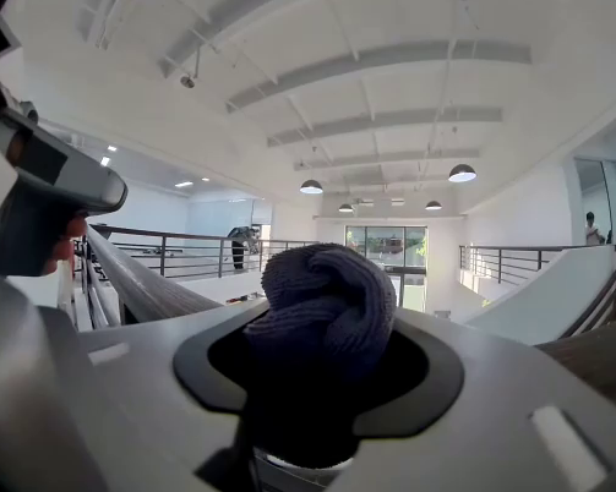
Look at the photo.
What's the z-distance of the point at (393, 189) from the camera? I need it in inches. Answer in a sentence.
The point at (393, 189) lies at roughly 185.5 in from the camera.

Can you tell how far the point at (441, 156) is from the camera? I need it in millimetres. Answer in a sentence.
From the viewpoint of this photo, the point at (441, 156) is 2777 mm away.

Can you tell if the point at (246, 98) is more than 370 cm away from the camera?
No

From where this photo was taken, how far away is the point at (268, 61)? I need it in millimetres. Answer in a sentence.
From the lens, the point at (268, 61) is about 1513 mm away.

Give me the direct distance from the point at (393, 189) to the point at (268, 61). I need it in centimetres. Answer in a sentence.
Taking depth into account, the point at (393, 189) and the point at (268, 61) are 439.6 cm apart.

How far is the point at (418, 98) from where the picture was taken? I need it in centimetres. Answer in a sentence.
In this image, the depth of the point at (418, 98) is roughly 178.2 cm.

